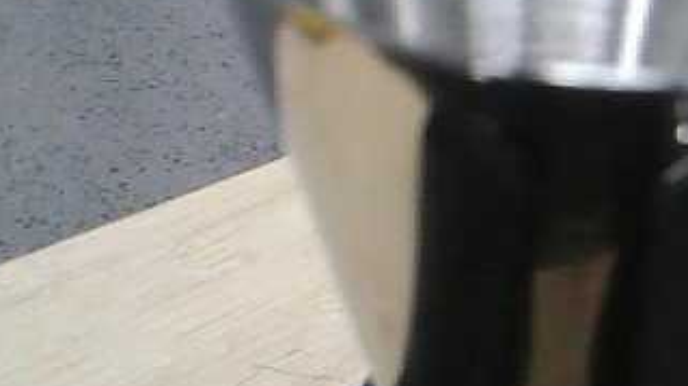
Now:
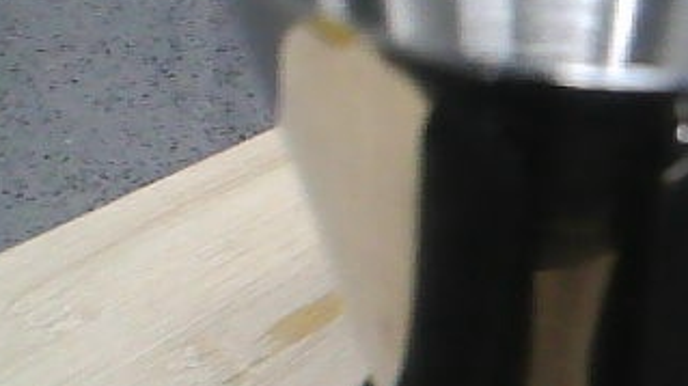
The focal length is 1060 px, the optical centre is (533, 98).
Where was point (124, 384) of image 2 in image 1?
[282, 319]
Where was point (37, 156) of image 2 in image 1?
[193, 127]
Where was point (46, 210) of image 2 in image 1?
[202, 173]
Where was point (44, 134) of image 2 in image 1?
[199, 109]
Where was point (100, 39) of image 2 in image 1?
hidden
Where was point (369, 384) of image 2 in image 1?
on the gripper
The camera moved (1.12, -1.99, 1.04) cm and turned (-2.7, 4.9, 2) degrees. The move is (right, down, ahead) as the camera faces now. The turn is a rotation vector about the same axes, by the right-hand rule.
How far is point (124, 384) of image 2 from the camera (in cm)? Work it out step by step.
Match in image 1: (282, 319)
Lens distortion: small
Corrected for the turn = (282, 319) rotated by (2.7, -4.9, -2) degrees = (194, 282)
Disparity in y = 282 - 384 = -102 px
Pixels from centre = 282 - 98 = 184 px
Depth = (focal length · move down - pixels from centre · move ahead) / disparity = (1060 · (-1.99) - 184 · 1.04) / (-102) = (-2109.4 - 191.36) / (-102) = -2300.76 / (-102) = 22.6 cm
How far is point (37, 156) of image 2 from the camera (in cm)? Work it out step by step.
Match in image 1: (193, 127)
Lens distortion: small
Corrected for the turn = (193, 127) rotated by (2.7, -4.9, -2) degrees = (91, 91)
Disparity in y = 91 - 156 = -65 px
Pixels from centre = 91 - 98 = -7 px
Depth = (focal length · move down - pixels from centre · move ahead) / disparity = (1060 · (-1.99) - (-7) · 1.04) / (-65) = (-2109.4 - (-7.28)) / (-65) = -2102.12 / (-65) = 32.3 cm
